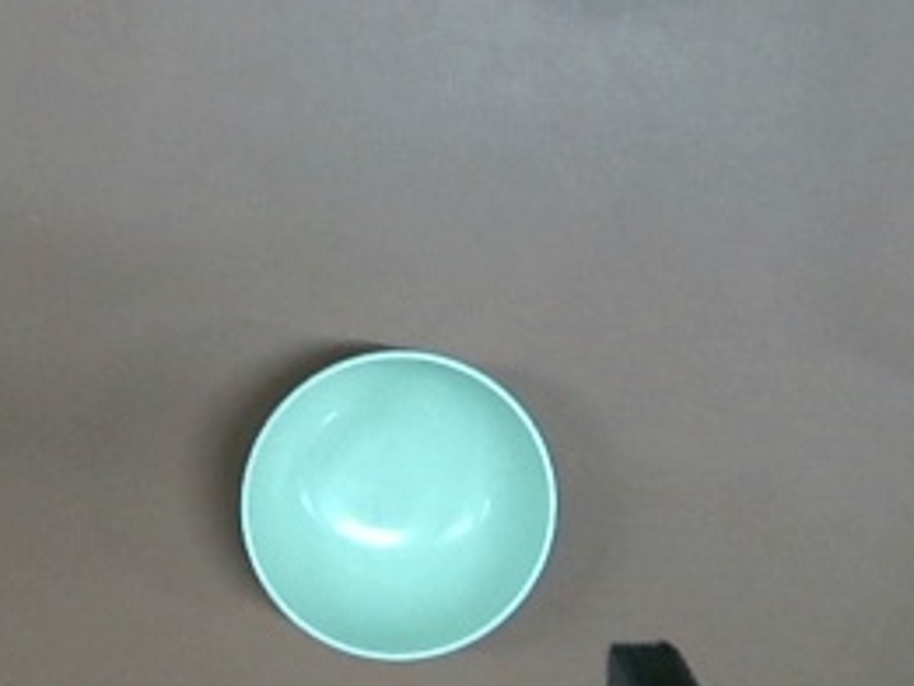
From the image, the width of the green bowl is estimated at 13.8 cm.
